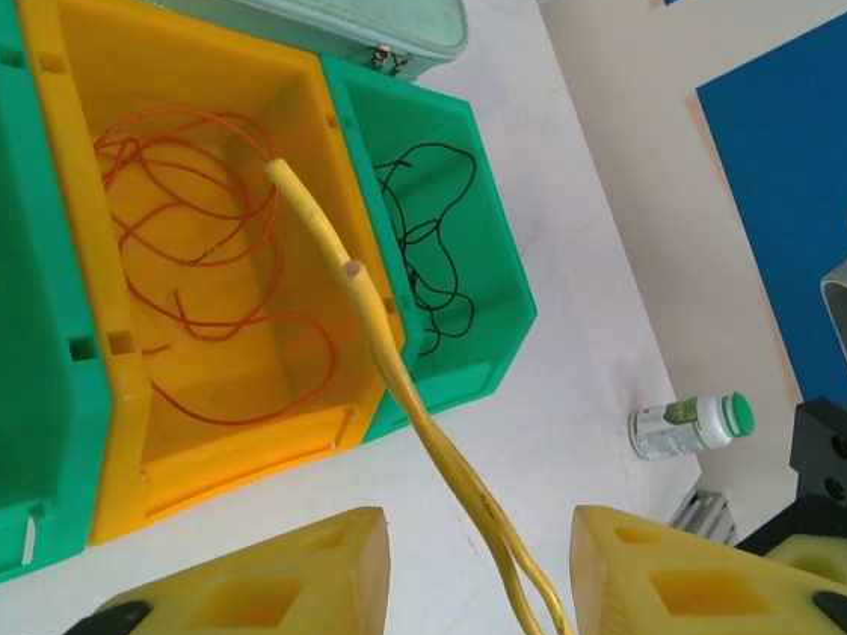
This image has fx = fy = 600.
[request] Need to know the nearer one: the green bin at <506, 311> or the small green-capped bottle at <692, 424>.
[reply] green bin
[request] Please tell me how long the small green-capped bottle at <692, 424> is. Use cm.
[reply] 11.5
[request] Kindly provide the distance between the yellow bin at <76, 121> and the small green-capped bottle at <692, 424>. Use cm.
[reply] 51.9
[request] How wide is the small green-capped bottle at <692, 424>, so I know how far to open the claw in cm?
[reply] 4.9
